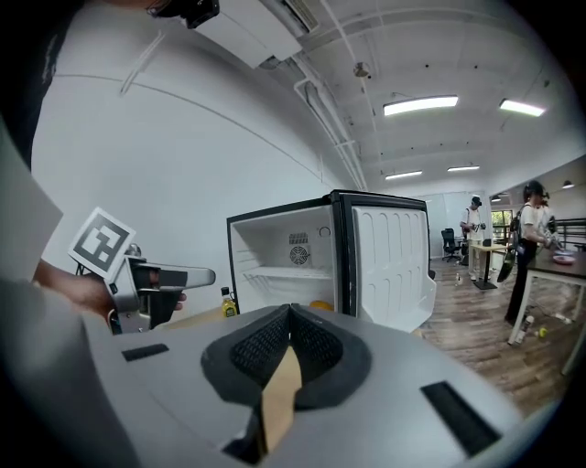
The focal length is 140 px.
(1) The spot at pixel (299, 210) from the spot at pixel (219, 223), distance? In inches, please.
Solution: 24.1
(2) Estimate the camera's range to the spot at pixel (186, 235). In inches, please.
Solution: 23.7
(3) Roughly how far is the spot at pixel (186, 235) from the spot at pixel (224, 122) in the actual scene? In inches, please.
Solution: 33.3
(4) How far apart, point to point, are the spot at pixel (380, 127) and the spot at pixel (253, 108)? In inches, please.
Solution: 112.9
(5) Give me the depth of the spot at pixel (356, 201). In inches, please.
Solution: 11.1
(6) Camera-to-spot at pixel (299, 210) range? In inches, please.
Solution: 14.3
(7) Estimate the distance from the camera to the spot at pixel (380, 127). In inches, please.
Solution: 90.1
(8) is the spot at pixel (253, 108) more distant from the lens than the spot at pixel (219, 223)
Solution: yes
